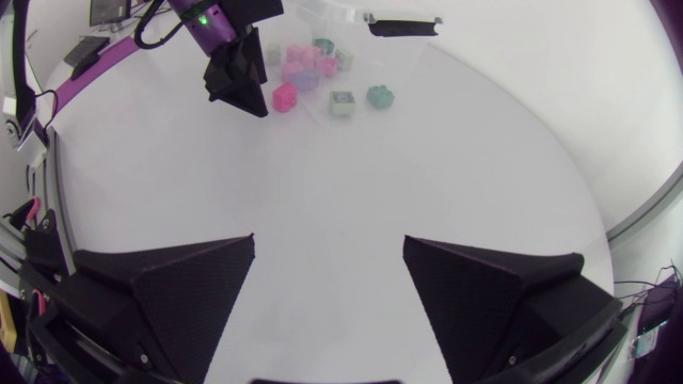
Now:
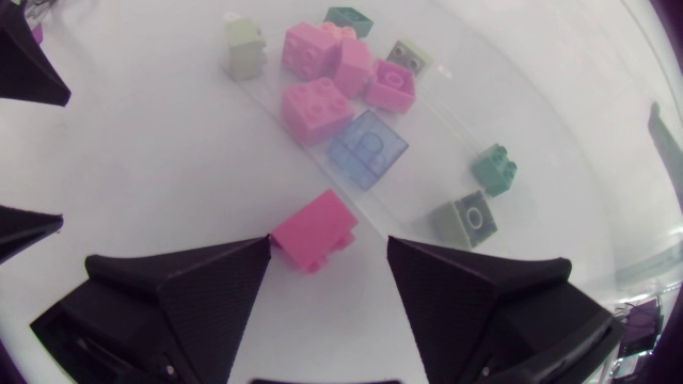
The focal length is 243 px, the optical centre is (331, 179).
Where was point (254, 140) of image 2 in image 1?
[277, 83]
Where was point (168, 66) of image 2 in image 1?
hidden
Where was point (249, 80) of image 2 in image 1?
[277, 67]
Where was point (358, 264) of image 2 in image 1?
[305, 112]
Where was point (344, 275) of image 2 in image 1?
[299, 115]
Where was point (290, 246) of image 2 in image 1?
[280, 92]
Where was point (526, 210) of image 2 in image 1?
[421, 118]
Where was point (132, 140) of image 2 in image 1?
hidden
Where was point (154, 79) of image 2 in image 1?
hidden
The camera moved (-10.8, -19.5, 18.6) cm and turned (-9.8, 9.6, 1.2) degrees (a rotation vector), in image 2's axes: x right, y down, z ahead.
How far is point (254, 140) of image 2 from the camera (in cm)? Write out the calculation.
In image 1: (277, 83)
Lens distortion: too large to triangulate
Depth by eye: about 13.6 cm
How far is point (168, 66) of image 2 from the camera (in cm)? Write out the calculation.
In image 1: hidden, so can't triangulate
Depth by eye: about 14.2 cm
